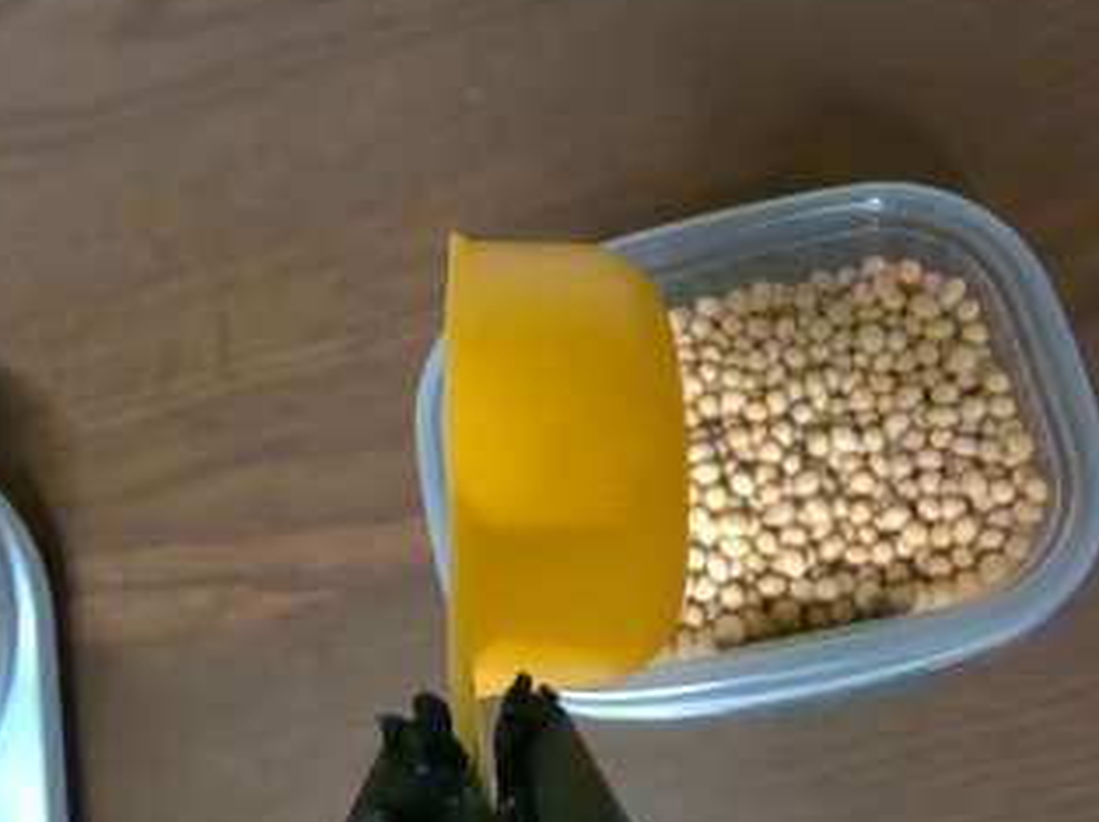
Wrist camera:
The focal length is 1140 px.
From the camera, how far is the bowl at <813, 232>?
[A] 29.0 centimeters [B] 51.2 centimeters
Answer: A
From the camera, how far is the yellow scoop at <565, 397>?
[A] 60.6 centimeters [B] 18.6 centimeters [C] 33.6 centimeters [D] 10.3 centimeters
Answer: D
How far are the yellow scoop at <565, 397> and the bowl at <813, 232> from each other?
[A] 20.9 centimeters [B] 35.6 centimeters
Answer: A
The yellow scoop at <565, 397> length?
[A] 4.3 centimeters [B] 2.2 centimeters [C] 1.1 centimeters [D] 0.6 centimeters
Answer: A
